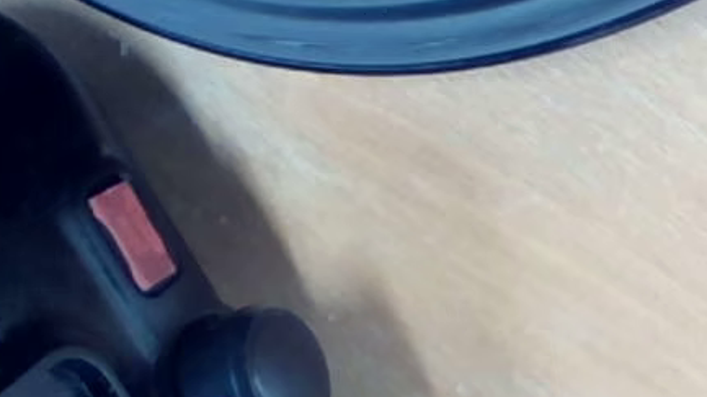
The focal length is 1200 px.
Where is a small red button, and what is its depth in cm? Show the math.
Location: (120, 211)
Edge pixels: (106, 190), (163, 285)
Apparent size = √((163 - 106)² + (285 - 190)²) = 111 px
Actual size ≈ 2.6 cm
Depth = focal length · actual size / apparent size = 1200 · 2.6 / 111 = 28.1 cm
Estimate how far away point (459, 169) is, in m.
0.304
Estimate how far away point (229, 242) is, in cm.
34.8
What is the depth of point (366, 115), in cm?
30.9
